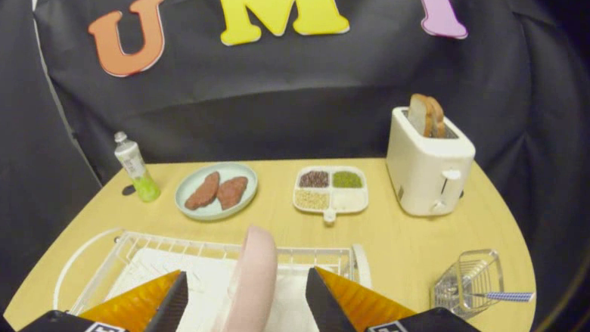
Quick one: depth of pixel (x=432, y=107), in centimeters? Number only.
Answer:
44.7
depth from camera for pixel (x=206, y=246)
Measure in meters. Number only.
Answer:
0.347
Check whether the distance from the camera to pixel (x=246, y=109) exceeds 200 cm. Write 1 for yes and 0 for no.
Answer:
0
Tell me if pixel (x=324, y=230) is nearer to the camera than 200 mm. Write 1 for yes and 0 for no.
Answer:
0
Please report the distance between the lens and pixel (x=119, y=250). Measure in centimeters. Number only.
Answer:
32.8
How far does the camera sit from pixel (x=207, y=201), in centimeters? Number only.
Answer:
53.4
